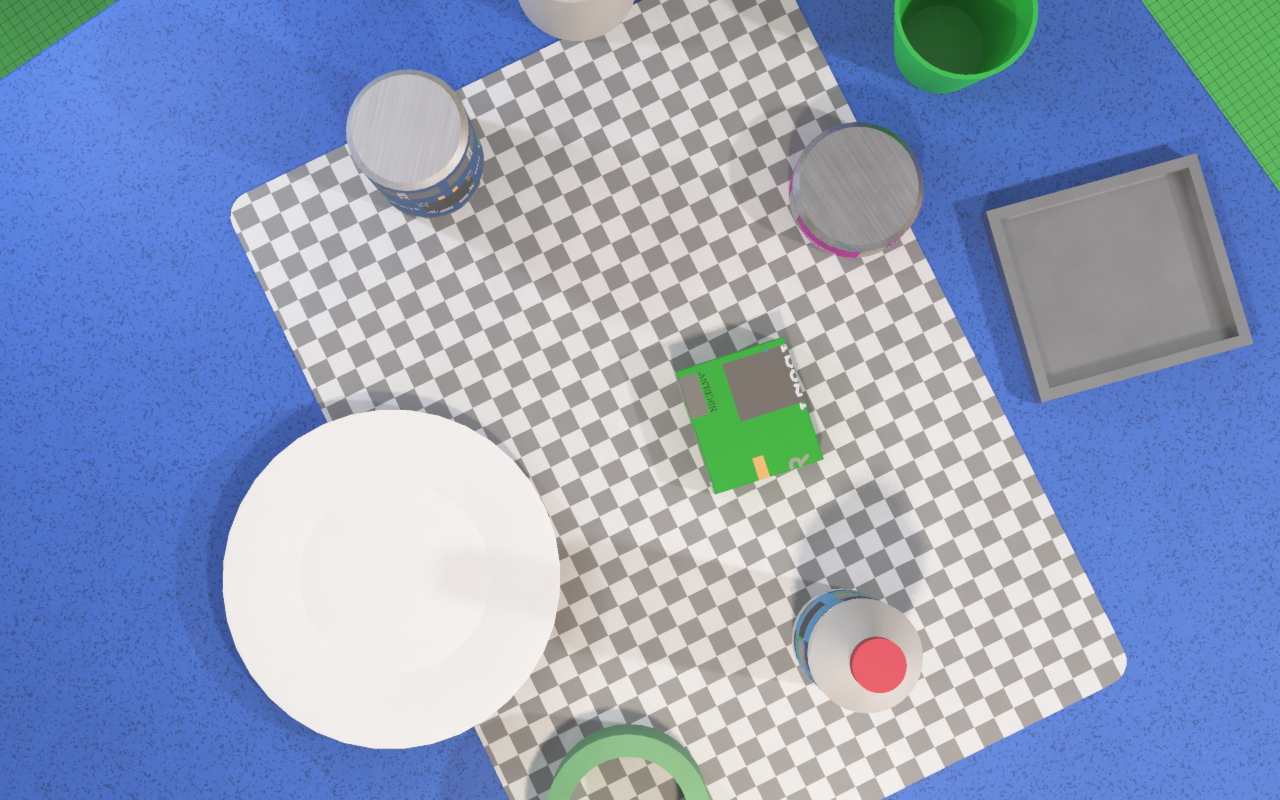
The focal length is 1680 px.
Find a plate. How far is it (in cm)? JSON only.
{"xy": [391, 579], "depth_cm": 110.0}
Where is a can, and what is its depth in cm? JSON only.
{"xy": [415, 143], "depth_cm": 101.0}
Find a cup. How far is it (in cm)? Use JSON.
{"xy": [959, 39], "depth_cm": 112.2}
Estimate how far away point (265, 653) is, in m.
1.085
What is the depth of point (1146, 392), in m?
1.112
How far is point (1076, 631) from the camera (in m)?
1.102
